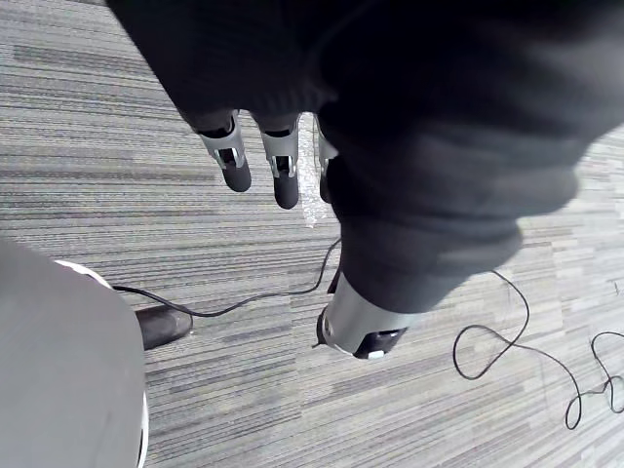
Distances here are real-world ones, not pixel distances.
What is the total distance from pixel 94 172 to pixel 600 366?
5.712ft

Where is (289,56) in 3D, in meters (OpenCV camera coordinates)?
(-0.007, -0.041, 0.064)

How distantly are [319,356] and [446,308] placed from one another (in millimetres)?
414

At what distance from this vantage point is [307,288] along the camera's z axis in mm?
718

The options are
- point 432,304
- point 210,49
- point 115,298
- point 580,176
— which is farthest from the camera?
point 580,176

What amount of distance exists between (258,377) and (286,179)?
22.98 inches

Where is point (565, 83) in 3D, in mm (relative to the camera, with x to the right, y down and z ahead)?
(37, -25, 45)

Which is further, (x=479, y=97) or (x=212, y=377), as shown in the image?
(x=212, y=377)

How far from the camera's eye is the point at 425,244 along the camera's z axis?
2.60 inches

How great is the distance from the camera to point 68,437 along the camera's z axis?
12.9 centimetres

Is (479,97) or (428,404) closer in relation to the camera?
(479,97)

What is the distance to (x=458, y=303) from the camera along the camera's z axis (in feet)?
2.929

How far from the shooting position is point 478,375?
2.938 feet

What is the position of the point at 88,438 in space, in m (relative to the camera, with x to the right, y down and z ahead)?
(-0.112, 0.093, 0.142)

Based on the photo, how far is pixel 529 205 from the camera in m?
0.064

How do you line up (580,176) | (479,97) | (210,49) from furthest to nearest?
(580,176) → (210,49) → (479,97)

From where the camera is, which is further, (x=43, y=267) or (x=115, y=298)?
(x=115, y=298)

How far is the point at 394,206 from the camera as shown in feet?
0.208

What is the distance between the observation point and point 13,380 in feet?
0.353

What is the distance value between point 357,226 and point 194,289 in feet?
2.052

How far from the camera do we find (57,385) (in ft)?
0.414

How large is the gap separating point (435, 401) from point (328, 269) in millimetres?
484

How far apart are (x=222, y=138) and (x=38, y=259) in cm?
11.0
